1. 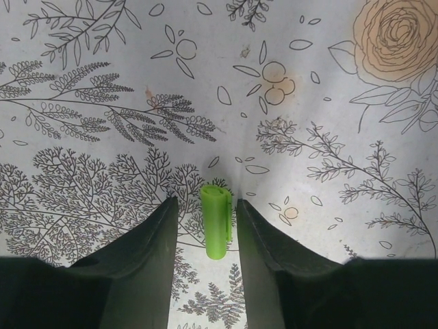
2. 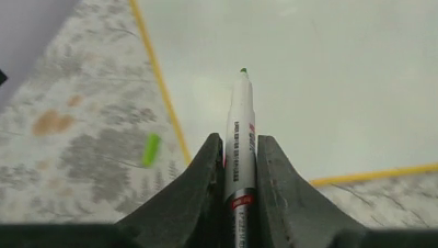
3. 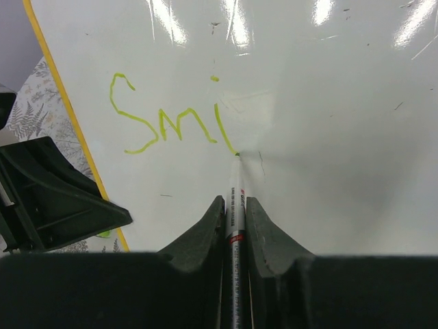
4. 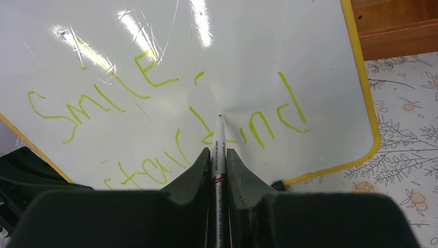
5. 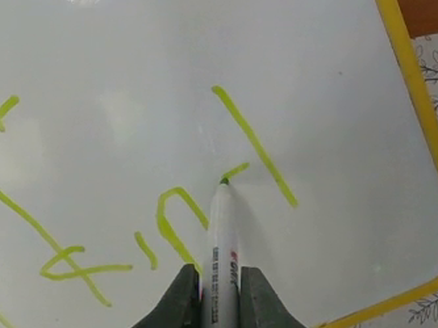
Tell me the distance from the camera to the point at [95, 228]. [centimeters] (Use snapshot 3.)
28.3 cm
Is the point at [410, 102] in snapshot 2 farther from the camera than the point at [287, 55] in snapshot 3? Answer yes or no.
yes
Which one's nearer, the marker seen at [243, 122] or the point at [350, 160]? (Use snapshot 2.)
the marker seen at [243, 122]
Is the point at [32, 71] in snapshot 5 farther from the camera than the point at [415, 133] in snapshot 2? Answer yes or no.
no
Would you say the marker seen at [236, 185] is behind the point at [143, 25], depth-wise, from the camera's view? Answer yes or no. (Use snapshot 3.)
no
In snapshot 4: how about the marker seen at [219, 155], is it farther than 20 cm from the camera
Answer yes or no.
no
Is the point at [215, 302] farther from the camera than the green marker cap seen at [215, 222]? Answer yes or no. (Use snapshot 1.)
yes
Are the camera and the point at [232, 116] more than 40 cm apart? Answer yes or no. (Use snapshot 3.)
no
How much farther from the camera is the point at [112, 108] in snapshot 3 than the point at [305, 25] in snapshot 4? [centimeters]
6.1 cm
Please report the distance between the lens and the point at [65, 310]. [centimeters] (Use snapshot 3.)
3.1 cm
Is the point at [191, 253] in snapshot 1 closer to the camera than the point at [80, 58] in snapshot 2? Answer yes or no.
yes
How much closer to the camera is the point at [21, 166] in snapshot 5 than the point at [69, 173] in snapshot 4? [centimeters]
7.6 cm
